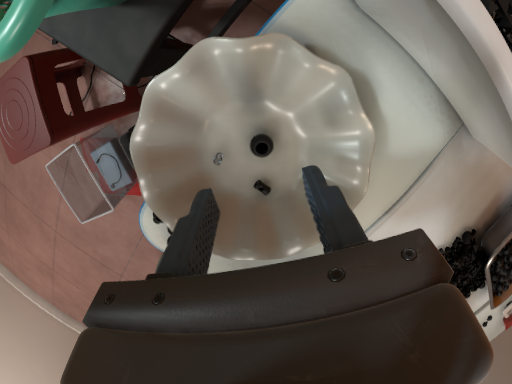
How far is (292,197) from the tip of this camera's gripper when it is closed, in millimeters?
61

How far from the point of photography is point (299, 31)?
15.0cm

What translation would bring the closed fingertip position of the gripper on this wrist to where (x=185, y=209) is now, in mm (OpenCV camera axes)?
(-60, 15, 42)

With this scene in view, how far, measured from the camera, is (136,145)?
161 millimetres

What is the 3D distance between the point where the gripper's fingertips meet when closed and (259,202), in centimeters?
6.0

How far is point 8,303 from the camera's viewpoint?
1.202 metres

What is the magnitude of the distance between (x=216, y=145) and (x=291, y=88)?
0.075 m

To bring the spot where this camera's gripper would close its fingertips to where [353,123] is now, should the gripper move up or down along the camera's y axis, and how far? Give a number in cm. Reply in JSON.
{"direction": "up", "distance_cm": 4.7}

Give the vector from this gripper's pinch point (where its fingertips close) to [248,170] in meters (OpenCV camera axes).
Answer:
(-0.008, -0.017, 0.048)

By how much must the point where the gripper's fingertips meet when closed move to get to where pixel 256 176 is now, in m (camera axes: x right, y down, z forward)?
(-0.002, -0.012, 0.051)

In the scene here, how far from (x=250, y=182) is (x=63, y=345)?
251.9cm

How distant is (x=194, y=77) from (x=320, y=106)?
8.8 centimetres

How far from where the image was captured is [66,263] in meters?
1.206

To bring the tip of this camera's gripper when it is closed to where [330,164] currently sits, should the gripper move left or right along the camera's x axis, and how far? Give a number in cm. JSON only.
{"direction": "right", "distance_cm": 5.6}

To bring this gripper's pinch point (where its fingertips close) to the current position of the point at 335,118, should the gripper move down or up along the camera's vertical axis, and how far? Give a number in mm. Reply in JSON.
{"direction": "up", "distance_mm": 50}

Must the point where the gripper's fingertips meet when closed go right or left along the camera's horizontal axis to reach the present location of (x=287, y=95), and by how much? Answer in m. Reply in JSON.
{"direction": "right", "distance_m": 0.020}

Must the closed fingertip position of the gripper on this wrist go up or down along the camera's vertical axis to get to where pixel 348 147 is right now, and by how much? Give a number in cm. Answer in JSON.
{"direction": "up", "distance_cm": 3.2}

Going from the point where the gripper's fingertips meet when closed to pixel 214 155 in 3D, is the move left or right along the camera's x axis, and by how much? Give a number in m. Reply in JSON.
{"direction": "left", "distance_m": 0.036}

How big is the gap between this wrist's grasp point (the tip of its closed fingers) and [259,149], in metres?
0.046

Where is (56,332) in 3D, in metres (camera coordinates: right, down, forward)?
(-1.831, 1.289, 1.415)
